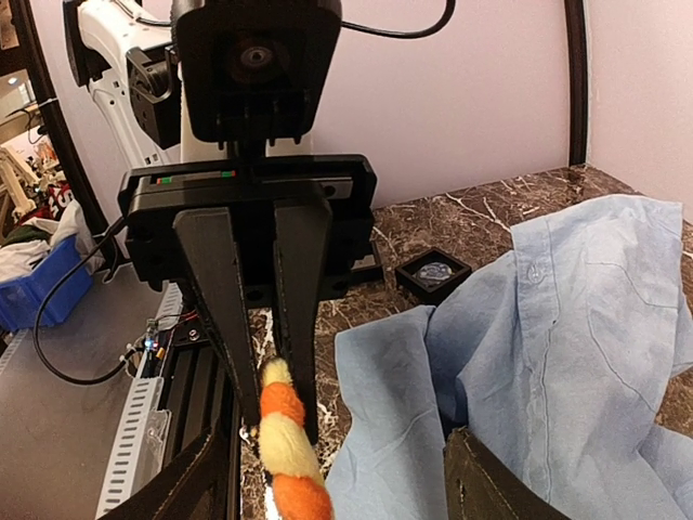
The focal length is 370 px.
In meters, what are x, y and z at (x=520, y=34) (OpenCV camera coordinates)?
(0.349, -0.432, 0.556)

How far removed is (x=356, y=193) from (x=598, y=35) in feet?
2.432

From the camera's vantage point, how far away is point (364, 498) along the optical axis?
23.7 centimetres

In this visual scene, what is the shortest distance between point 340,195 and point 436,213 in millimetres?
472

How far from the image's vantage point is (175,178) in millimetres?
124

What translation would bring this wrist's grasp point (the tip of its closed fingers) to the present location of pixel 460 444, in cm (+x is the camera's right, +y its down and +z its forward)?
(3.1, -0.5, -1.0)

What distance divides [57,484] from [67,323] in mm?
341

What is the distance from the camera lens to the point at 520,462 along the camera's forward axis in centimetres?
19.1

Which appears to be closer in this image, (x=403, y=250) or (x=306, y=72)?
(x=306, y=72)

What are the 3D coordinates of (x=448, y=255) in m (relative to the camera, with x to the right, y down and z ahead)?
(0.141, -0.007, 0.454)

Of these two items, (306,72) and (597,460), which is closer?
(306,72)

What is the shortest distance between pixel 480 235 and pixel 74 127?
725 millimetres

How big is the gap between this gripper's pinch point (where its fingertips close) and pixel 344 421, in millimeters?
233

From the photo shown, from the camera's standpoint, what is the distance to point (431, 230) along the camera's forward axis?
55.0 cm

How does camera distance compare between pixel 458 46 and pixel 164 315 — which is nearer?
pixel 164 315

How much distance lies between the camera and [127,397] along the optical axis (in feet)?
1.216

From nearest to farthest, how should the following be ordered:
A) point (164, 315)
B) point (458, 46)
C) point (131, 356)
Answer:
point (131, 356)
point (164, 315)
point (458, 46)

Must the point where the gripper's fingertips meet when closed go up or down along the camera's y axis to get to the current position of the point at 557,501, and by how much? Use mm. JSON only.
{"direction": "down", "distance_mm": 56}

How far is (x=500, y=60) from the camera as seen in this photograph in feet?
1.900

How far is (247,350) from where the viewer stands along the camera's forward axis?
0.103 metres

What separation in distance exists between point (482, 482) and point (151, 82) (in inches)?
9.82

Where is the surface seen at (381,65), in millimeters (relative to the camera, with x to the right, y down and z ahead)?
(75, -327, 559)

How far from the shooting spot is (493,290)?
0.243 meters

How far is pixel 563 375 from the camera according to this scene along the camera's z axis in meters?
0.162

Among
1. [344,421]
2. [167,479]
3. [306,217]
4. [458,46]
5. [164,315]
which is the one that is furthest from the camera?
[458,46]

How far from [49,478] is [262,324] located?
12.86 inches

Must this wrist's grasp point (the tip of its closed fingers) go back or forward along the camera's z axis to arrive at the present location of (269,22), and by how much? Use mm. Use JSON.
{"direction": "back", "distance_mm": 29}
